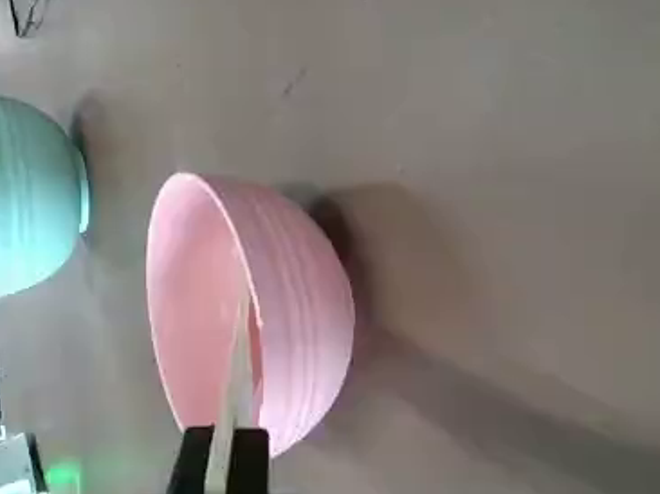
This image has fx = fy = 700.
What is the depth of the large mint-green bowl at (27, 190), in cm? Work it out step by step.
Physical size ≈ 16.3 cm
Endpoints: (18, 102), (37, 281)
Apparent size = √((37 - 18)² + (281 - 102)²) = 180 px
Depth = focal length · physical size / apparent size = 700 · 16.3 / 180 = 63.4 cm
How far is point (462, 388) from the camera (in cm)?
22.5
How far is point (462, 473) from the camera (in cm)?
22.8
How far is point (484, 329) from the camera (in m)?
0.214
